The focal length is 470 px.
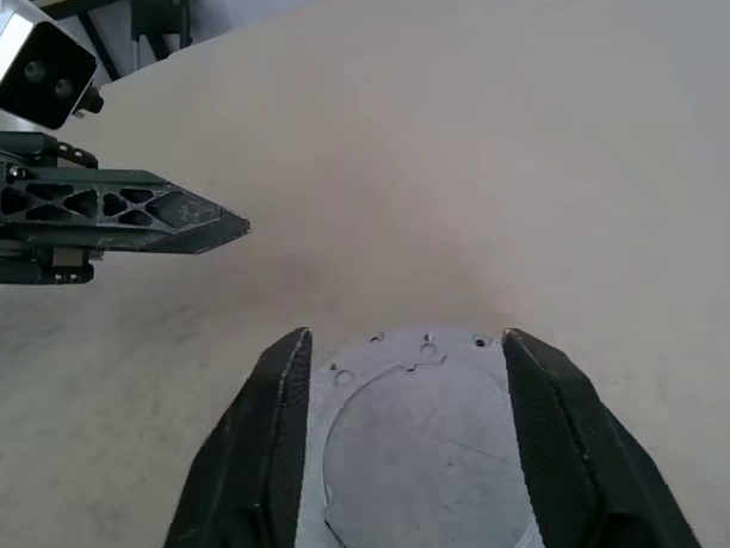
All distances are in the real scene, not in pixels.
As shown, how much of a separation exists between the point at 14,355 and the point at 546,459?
261mm

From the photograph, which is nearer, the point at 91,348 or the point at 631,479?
the point at 631,479

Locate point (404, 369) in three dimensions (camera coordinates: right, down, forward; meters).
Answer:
(0.013, 0.030, 0.150)

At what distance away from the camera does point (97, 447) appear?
0.603 feet

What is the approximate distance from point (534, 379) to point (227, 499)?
2.13 inches

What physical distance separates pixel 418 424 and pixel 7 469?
17.0 centimetres

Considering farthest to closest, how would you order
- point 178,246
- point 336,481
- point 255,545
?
point 178,246 > point 336,481 > point 255,545

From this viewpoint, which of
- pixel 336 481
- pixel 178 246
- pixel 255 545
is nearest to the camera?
pixel 255 545

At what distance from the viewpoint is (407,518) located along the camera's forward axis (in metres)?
0.12

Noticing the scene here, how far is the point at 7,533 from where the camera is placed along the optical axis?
16.5 centimetres

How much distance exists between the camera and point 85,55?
0.662 feet

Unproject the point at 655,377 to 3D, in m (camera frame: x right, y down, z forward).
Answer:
(0.102, 0.036, 0.164)

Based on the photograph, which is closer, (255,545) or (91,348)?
(255,545)

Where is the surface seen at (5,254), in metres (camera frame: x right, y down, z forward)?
(-0.136, -0.007, 0.173)

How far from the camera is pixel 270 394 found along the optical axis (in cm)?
7.7

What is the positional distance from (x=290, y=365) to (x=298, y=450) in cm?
1.5

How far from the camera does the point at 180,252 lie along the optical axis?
0.597 feet

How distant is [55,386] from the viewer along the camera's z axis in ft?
0.69

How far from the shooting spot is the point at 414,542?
0.12m

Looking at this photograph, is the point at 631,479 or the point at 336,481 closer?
the point at 631,479

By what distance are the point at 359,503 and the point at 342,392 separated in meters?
0.03

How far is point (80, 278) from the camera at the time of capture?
7.55 inches

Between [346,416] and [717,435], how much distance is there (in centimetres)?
11.6
